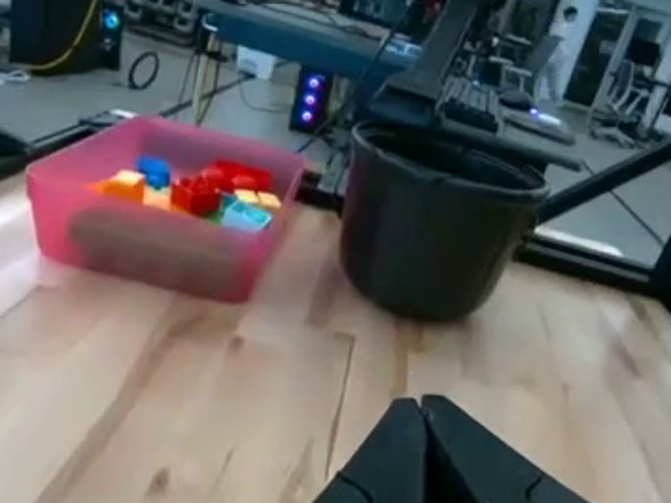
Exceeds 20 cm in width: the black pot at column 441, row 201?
No.
